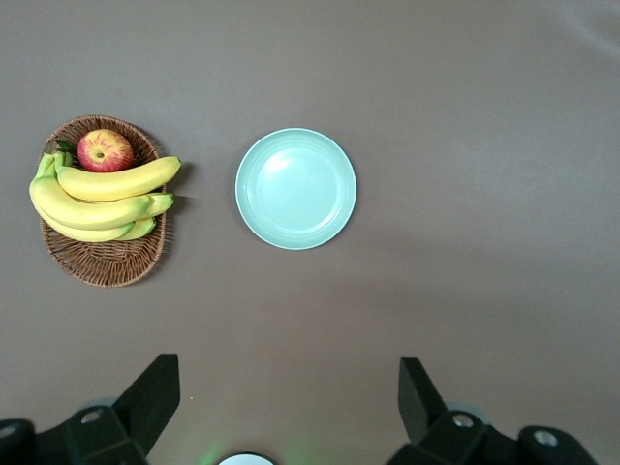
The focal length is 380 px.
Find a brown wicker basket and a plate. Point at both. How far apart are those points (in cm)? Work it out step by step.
Brown wicker basket: at (114, 263), depth ≈ 65.3 cm
Plate: at (295, 186), depth ≈ 63.8 cm
Gap across the image ≈ 34.4 cm
Depth gap = 65.3 - 63.8 = 1.5 cm
Distance = sqrt(gap across the image^2 + depth gap^2) = sqrt(34.4^2 + 1.5^2) = 34.4 cm
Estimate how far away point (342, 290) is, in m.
0.675
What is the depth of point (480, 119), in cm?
63.0
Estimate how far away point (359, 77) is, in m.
0.616
